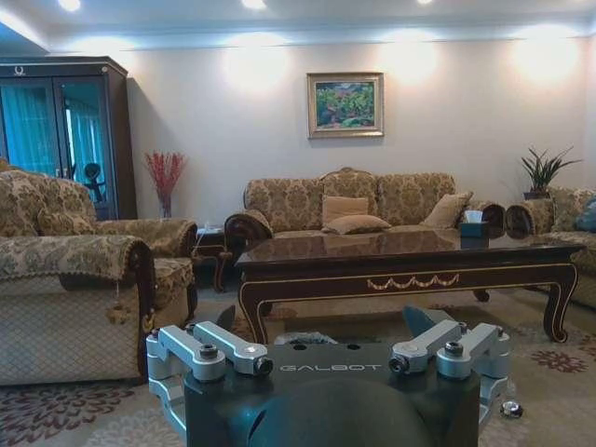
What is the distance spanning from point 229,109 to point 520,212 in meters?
2.862

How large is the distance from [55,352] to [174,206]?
2429 millimetres

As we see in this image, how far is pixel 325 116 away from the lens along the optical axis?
12.714ft

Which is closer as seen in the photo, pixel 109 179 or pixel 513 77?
pixel 109 179

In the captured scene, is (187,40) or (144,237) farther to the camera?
(187,40)

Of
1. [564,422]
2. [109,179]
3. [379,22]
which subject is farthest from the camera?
[379,22]

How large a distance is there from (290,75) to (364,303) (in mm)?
2525

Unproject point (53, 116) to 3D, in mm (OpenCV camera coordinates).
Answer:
(-2275, -1044, 3313)

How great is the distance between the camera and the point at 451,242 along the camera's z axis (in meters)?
2.026

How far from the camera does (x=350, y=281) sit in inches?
70.72

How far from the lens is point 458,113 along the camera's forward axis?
3.956 metres

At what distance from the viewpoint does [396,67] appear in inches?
152.64

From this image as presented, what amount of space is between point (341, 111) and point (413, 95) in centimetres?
79.8

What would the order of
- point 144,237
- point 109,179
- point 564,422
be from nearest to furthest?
point 564,422, point 144,237, point 109,179

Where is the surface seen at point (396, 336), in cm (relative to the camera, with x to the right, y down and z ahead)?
(52.5, 59.6, 208.8)

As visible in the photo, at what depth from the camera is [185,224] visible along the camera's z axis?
2.357 m

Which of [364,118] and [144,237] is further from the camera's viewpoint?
[364,118]

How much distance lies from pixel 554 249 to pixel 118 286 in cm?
201.5

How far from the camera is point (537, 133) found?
4.030 metres

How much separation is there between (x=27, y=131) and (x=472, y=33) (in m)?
4.531

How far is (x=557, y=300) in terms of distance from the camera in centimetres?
189.4

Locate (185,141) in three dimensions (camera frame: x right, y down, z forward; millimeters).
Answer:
(-1219, -937, 3816)

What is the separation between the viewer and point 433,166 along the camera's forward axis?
3.992 metres
